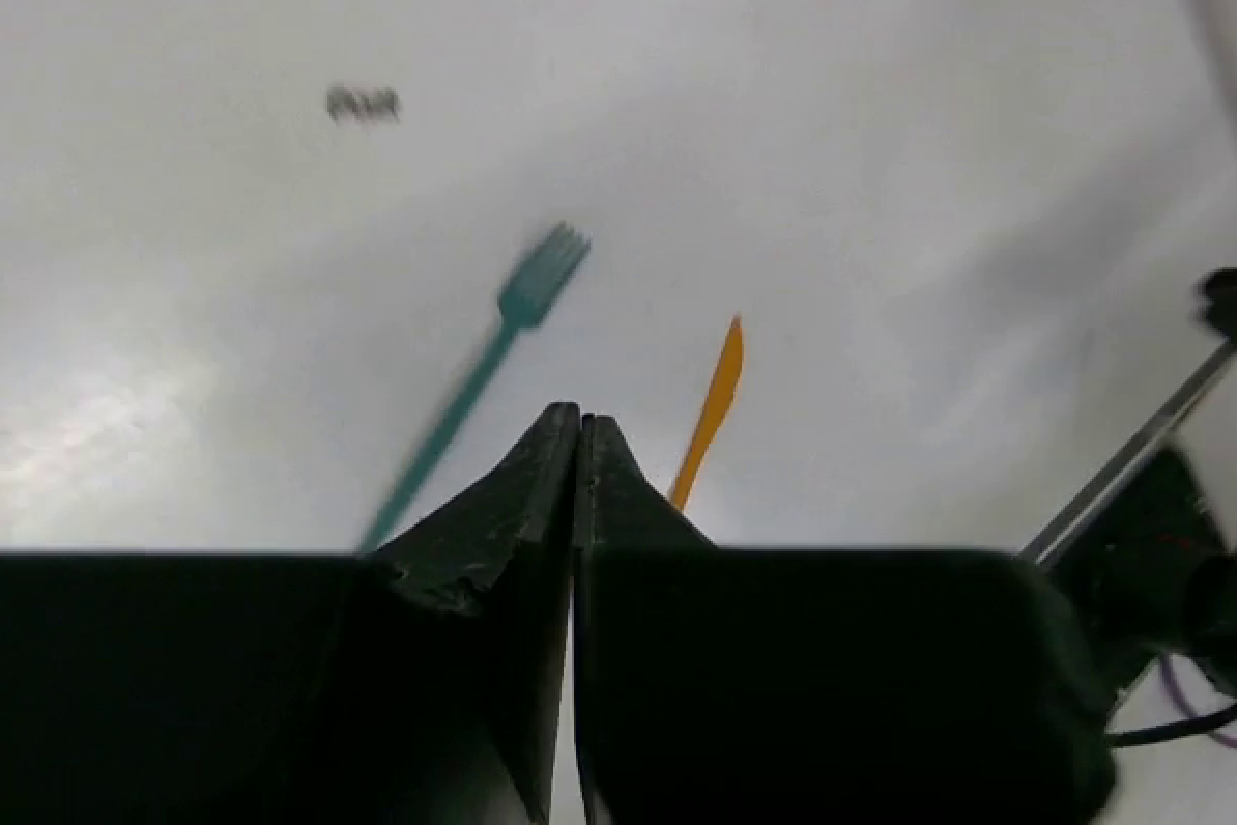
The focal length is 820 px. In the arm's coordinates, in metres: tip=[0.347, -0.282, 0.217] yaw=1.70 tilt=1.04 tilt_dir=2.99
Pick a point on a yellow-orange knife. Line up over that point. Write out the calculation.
Yellow-orange knife: at (722, 390)
Where the gripper would land: (388, 414)
Offset right in the image ≈ 0.158 m
Offset up in the image ≈ 0.013 m
Image right, in the arm's axes = (cos(yaw), sin(yaw)) = (cos(1.70), sin(1.70)) = (-0.129, 0.992)
Image up, in the arm's axes = (-sin(yaw), cos(yaw)) = (-0.992, -0.129)
Move = offset right × image right + offset up × image up = 0.158 × (-0.129, 0.992) + 0.013 × (-0.992, -0.129) = (-0.033, 0.155) m
New position = tip + move = (0.347, -0.282) + (-0.033, 0.155) = (0.314, -0.127) m
Distance to move = √((-0.033)² + 0.155²) = 0.158 m
Lined up before moving (within 0.02 m)? 0.158 ≥ 0.02, so no
